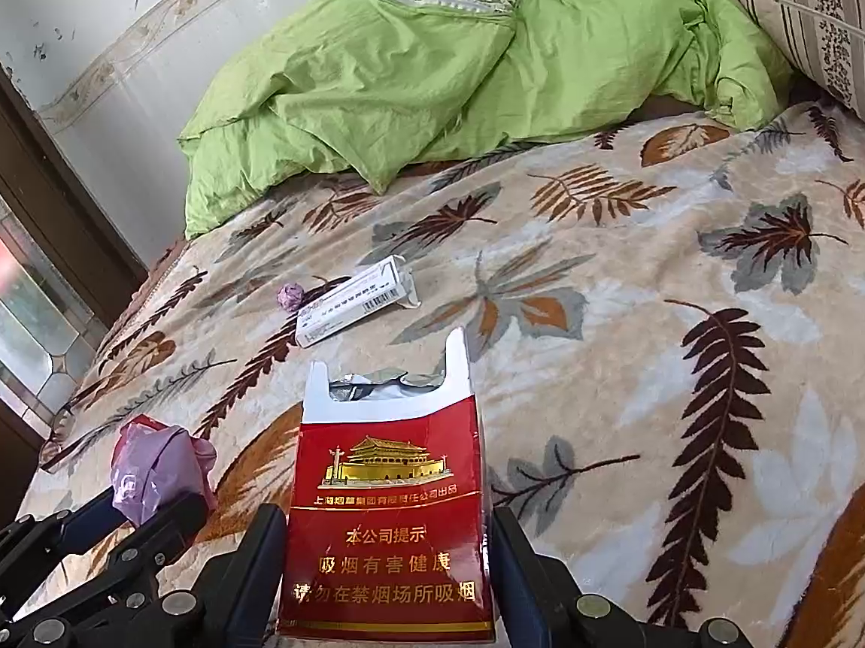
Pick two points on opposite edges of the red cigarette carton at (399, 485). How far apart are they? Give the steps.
Actual span ≈ 5.2 cm
Opposite edges: (294, 484), (486, 486)
Span in pixels = √((486 − 294)² + (486 − 484)²) = 192 px
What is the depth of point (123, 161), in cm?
101.4
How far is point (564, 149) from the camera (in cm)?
51.6
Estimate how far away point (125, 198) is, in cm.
110.0
